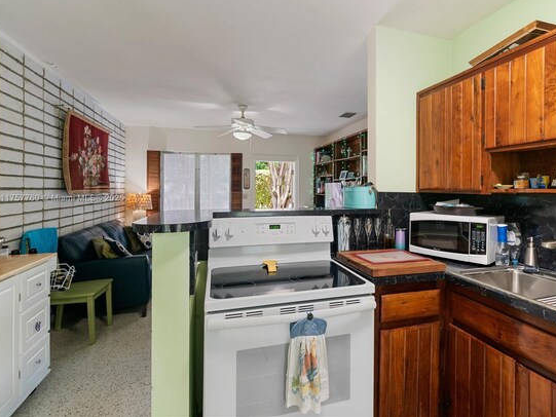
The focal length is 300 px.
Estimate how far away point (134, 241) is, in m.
4.332
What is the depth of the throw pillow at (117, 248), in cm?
350.0
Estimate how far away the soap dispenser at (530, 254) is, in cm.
174.6
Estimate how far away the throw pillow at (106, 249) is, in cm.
324.2
